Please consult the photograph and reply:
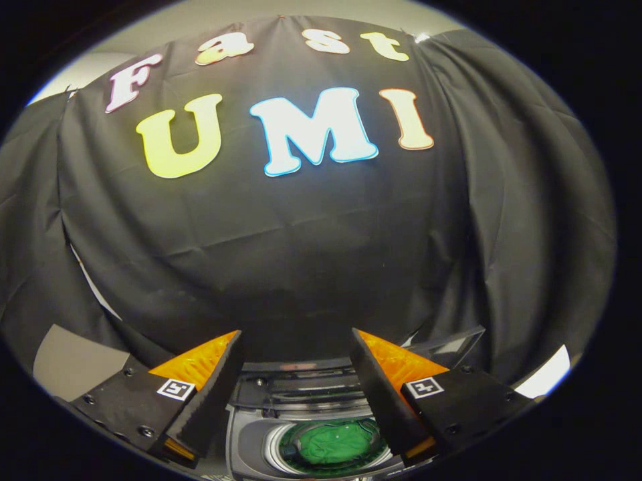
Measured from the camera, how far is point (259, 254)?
27.47 inches

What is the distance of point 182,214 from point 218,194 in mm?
144

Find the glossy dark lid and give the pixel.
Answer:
(445,345)

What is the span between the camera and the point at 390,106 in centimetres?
59.3

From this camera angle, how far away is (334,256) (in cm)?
74.9

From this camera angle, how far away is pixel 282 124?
57.5cm

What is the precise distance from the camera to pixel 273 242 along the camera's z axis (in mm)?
695

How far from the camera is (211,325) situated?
75.0 centimetres

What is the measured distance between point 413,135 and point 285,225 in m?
0.586

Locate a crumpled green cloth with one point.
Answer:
(334, 444)

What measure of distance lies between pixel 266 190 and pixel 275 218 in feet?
0.353

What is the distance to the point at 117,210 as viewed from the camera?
0.514m

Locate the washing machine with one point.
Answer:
(251,437)

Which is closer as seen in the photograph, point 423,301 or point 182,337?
point 182,337

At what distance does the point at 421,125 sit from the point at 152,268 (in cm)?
115.6

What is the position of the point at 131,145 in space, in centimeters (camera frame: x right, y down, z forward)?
(-63.6, -39.7, 46.5)

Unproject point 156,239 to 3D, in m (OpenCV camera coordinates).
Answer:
(-0.557, -0.011, 0.597)

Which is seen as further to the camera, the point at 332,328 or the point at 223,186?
the point at 332,328

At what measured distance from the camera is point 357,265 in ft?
2.568

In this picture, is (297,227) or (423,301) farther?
(423,301)
